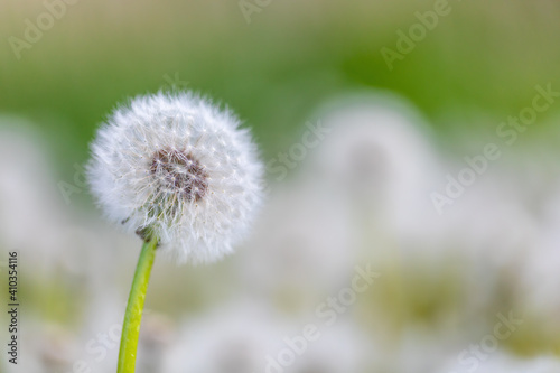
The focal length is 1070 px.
<question>Does the fuzzy white sphere at pixel 177,174 have a width larger than 64 millimeters?</question>
<answer>no</answer>
